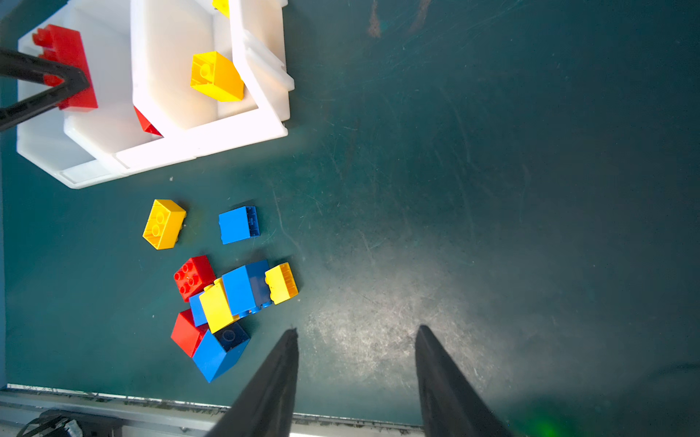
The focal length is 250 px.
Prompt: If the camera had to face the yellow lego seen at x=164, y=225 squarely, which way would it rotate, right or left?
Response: left

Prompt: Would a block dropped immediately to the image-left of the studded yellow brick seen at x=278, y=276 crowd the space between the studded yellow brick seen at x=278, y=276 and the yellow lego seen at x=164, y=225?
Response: yes

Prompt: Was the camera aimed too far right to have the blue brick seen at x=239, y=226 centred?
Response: yes

